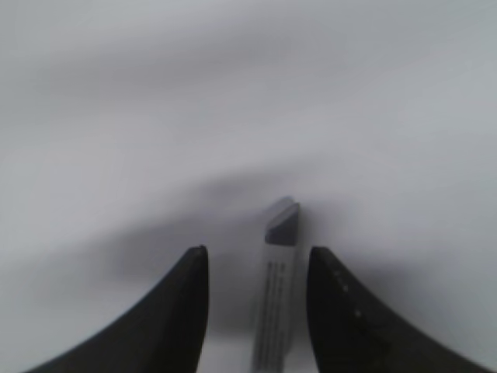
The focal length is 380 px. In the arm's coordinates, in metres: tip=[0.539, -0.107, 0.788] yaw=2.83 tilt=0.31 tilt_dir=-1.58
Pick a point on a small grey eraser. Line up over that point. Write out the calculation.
Small grey eraser: pixel (279, 295)
Where the gripper would land: (256, 272)
Gap right in the picture ≈ 0.008 m
Gap up in the picture ≈ -0.007 m
Picture right, in the arm's axes = (cos(yaw), sin(yaw)) = (cos(2.83), sin(2.83)) = (-0.952, 0.307)
Picture up, in the arm's axes = (-sin(yaw), cos(yaw)) = (-0.307, -0.952)
Move = gap right × picture right + gap up × picture up = 0.008 × (-0.952, 0.307) + (-0.007) × (-0.307, -0.952) = (-0.005, 0.009) m
Target = tip + move = (0.539, -0.107) + (-0.005, 0.009) = (0.534, -0.098) m
Length of the move = √((-0.005)² + 0.009²) = 0.010 m
Lined up before moving (within 0.02 m)? 0.010 < 0.02, so yes
